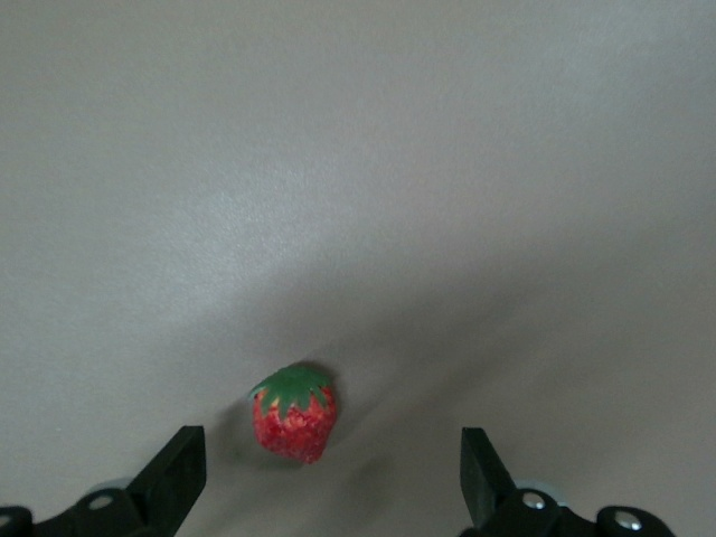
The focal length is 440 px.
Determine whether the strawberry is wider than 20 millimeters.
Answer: yes
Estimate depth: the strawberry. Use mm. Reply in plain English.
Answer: In camera coordinates, the strawberry has a depth of 155 millimeters.
